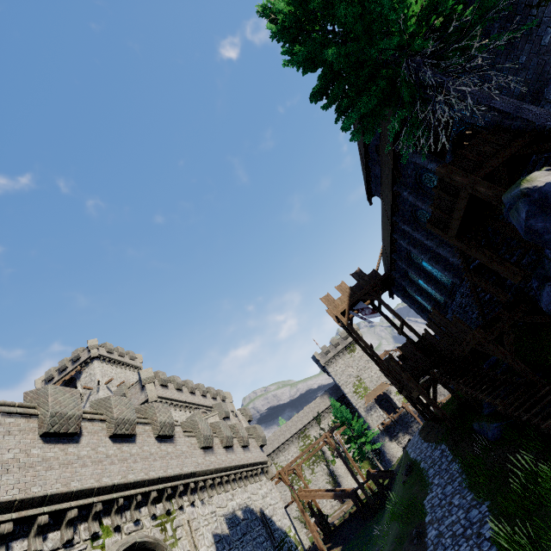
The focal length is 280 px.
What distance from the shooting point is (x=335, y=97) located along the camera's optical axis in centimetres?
1014

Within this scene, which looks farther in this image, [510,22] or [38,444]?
[38,444]

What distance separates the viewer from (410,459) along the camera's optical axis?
752 inches

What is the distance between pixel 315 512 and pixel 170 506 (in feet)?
81.3

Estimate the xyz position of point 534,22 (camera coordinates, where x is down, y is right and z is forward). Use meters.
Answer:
(-6.91, 7.07, 7.53)

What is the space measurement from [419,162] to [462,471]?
1527 cm

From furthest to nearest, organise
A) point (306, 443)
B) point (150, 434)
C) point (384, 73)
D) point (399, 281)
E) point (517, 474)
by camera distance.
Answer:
point (306, 443), point (399, 281), point (150, 434), point (517, 474), point (384, 73)

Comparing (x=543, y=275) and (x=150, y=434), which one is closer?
(x=543, y=275)

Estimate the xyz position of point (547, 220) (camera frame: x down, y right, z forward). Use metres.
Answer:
(-1.13, 5.61, 5.67)

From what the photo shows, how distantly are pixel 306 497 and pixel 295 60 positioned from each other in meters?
36.0

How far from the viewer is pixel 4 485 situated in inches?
316

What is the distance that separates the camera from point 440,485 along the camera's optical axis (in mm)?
13445

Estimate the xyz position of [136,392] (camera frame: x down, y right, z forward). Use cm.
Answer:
(1316, -1568, 3108)

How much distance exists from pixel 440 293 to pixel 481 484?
13.0 meters

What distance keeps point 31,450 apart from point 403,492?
62.2ft

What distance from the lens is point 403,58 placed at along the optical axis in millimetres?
8109

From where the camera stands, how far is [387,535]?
1529cm

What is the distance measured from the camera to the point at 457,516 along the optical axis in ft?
35.1

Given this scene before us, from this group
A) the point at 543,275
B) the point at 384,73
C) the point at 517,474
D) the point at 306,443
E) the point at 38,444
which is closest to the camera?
the point at 384,73

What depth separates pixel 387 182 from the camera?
61.8 ft

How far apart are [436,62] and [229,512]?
77.8ft

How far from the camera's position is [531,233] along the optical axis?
6184mm

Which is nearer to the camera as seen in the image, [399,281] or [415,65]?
[415,65]
